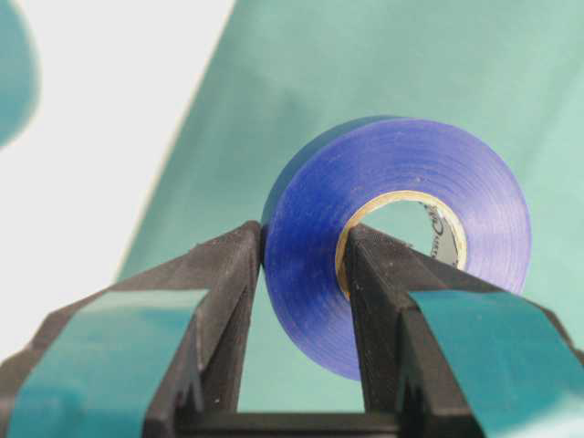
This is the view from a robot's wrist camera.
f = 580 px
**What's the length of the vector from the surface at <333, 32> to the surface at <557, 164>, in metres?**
Close to 0.118 metres.

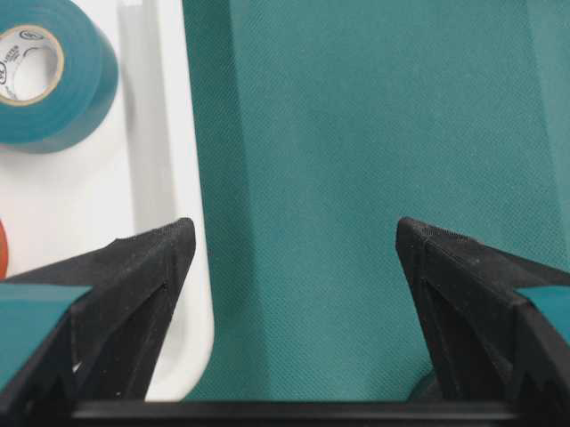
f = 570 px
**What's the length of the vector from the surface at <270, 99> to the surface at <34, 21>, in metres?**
Close to 0.109 metres.

